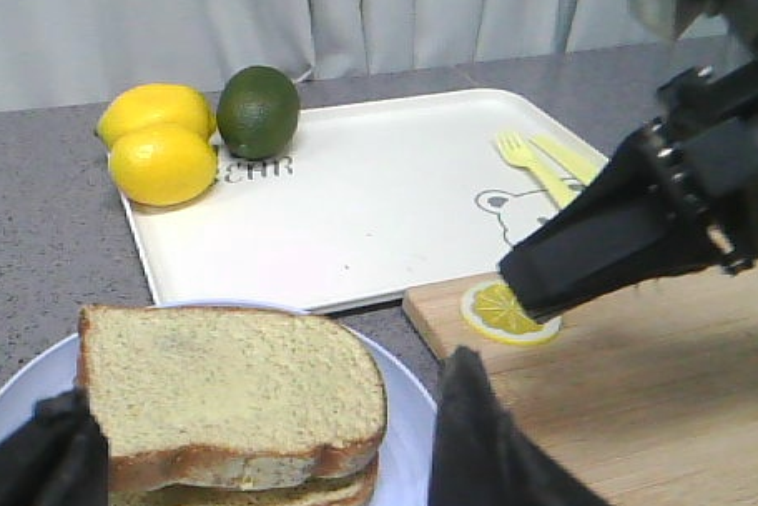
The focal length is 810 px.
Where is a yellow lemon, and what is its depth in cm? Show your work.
Pixel: (163, 163)
Endpoints: (110, 164), (216, 164)
Size in the image = 216 - 110 = 106 px
Real size ≈ 7.6 cm
Depth = focal length * real size / size in the image = 810 * 7.6 / 106 = 58.1 cm
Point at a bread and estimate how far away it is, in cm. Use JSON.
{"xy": [215, 396], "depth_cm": 35.9}
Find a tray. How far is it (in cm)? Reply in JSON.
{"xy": [393, 195], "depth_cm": 61.8}
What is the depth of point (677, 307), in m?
0.487
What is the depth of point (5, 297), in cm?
51.3
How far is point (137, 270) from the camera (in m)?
0.538
